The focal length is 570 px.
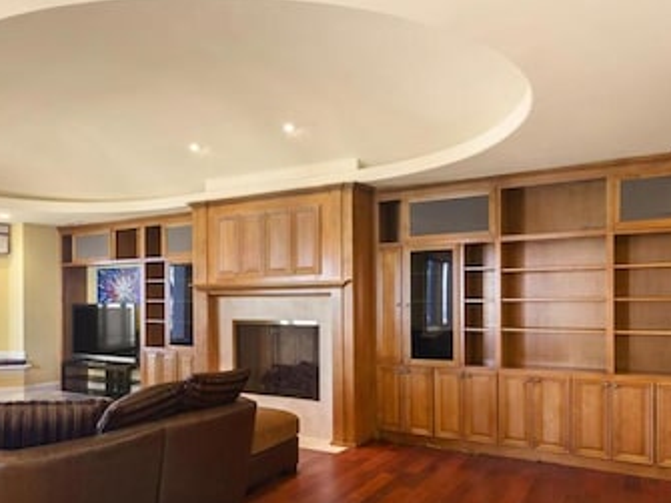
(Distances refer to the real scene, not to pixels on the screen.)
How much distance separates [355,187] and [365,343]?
156cm

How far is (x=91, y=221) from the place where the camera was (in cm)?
785

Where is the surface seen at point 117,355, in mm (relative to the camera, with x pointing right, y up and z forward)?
(-3181, -1510, 7687)

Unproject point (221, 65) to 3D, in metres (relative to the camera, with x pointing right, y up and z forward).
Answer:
(-0.86, 1.35, 4.16)

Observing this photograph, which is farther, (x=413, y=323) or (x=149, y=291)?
(x=149, y=291)

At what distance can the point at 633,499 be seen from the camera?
4420 millimetres

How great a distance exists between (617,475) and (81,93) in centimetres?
542

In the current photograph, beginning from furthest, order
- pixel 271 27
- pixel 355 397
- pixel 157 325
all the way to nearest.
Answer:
pixel 157 325 > pixel 355 397 > pixel 271 27

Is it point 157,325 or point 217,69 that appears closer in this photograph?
point 217,69

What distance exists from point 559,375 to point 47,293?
691 centimetres

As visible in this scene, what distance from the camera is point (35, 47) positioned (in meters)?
3.61

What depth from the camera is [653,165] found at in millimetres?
5192

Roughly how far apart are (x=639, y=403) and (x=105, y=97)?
16.7 ft

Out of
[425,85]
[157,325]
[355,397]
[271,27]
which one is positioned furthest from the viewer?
[157,325]

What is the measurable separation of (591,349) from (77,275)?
6958 mm

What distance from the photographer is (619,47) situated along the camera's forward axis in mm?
2959

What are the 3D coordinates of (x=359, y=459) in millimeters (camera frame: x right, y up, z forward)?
(187, -1892, 5102)

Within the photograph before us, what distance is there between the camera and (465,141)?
5105 mm

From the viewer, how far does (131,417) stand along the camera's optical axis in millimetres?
2934

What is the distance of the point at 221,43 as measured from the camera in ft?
12.6

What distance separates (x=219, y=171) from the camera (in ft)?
20.1

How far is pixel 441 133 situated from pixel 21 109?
361 centimetres

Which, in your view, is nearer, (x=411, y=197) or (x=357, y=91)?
(x=357, y=91)
